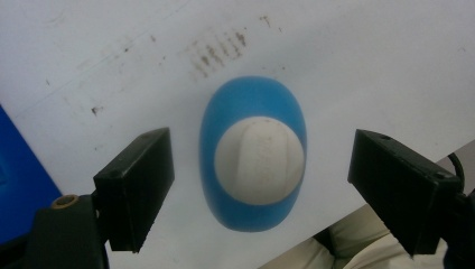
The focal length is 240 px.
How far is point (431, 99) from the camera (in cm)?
27.6
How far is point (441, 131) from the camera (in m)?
0.281
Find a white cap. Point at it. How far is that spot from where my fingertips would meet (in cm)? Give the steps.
Where the fingertips would meet: at (258, 150), depth ~ 11.4 cm
White cap: at (258, 160), depth ~ 8.0 cm
Forward = object depth - fingertip depth = 8.0 - 11.4 = -3.4 cm
Right of the fingertips ~ -0.3 cm
Down from the fingertips ~ 0.1 cm
Distance = sqrt(forward**2 + right**2 + down**2) = sqrt((-3.4)**2 + (-0.3)**2 + 0.1**2) = 3.4 cm
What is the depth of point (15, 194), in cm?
22.8
